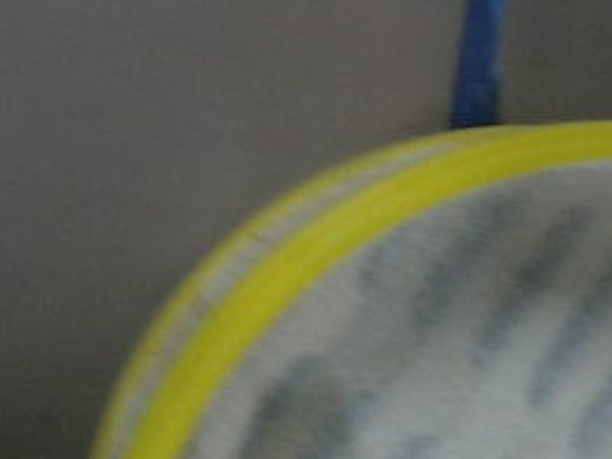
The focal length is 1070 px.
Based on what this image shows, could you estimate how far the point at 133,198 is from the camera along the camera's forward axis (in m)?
0.265

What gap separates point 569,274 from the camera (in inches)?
10.18

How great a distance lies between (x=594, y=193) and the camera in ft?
0.849

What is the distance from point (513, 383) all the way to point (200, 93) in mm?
103

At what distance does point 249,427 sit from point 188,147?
70 mm

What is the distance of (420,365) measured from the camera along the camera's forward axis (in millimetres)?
257

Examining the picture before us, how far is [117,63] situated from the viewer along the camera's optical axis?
26.3 cm

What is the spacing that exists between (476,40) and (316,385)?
94 mm

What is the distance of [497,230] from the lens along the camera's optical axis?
0.258 m

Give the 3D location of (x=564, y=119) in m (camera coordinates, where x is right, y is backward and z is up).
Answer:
(0.064, -0.272, 0.027)

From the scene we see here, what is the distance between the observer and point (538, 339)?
0.258 m

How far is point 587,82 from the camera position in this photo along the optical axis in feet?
0.894

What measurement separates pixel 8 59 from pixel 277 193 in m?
0.074

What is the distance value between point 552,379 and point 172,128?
0.358ft

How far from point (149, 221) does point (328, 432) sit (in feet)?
0.220

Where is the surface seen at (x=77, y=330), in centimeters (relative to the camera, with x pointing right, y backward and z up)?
(-5.7, -26.5, -2.5)

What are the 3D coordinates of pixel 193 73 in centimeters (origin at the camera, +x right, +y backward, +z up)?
(-2.8, -26.5, 3.9)

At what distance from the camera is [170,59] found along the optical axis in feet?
0.866
